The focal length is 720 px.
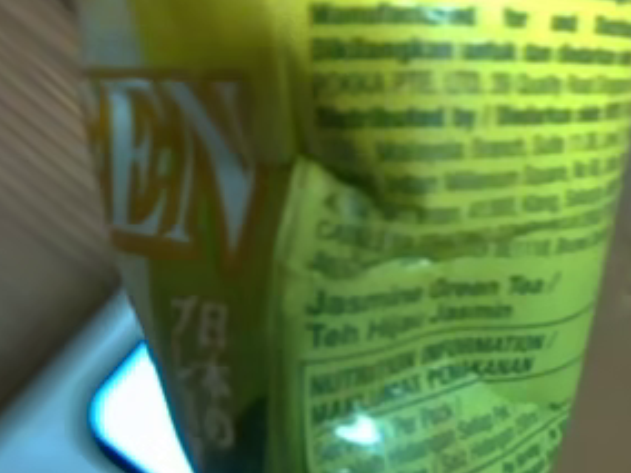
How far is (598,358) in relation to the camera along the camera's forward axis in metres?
0.291

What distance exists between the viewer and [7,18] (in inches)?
11.76

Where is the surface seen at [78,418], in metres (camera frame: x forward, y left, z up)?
(0.193, 0.061, -0.048)

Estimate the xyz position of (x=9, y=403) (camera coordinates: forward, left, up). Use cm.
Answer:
(24.7, 10.1, -5.6)

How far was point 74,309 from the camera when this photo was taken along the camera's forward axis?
0.269 metres

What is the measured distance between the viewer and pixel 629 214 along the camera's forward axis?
0.794ft

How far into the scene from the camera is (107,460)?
0.632 feet

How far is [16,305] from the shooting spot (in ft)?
0.852

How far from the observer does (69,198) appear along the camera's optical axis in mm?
283

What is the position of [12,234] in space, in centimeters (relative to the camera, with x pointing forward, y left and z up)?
(26.8, 10.8, 0.1)

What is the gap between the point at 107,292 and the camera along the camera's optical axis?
0.909 ft

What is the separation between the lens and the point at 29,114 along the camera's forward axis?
0.288 m
